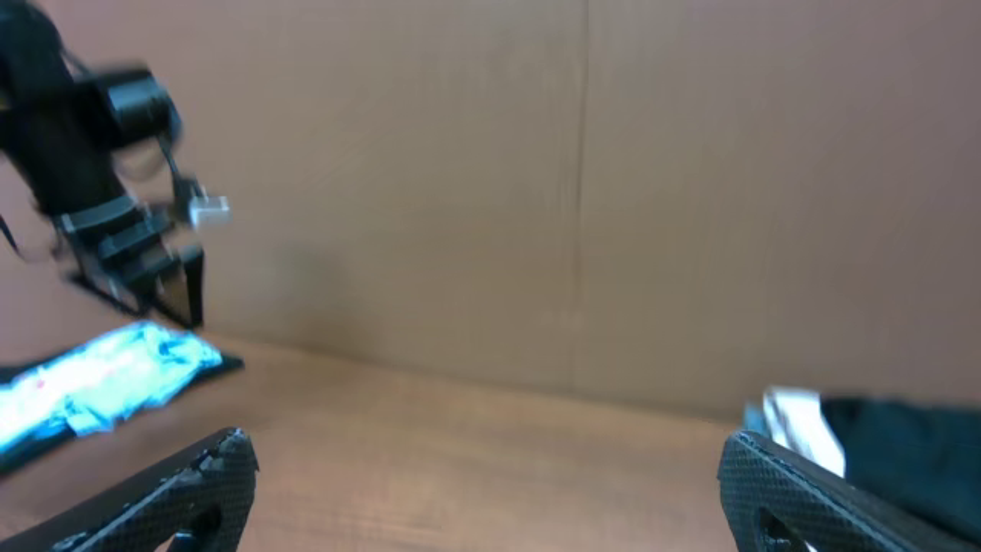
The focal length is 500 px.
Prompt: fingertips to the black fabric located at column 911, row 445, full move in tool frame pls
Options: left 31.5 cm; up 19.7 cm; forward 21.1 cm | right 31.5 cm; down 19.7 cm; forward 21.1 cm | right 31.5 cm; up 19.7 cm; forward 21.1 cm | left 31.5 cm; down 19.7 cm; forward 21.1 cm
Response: right 31.5 cm; down 19.7 cm; forward 21.1 cm

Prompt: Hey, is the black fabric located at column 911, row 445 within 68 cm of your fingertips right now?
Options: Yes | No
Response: Yes

